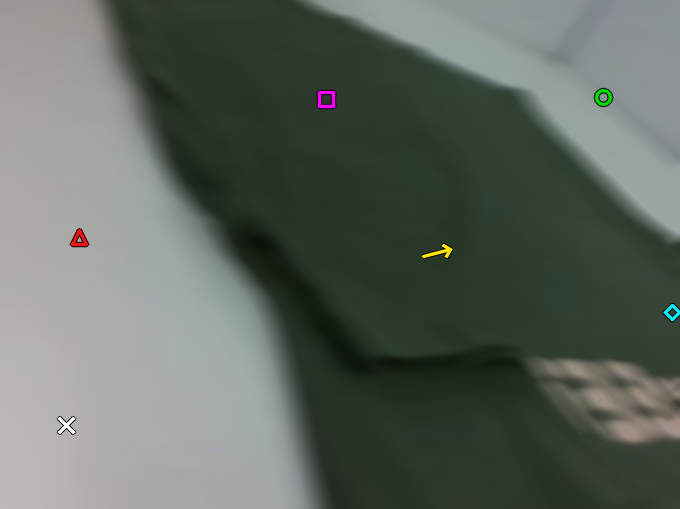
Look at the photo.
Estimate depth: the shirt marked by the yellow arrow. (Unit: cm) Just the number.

42.7

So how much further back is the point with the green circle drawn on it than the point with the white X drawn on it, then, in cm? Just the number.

97.3

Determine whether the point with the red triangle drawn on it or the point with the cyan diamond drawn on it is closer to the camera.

point with the red triangle drawn on it

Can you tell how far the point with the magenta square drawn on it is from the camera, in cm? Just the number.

53.0

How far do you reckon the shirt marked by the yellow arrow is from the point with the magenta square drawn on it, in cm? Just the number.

16.7

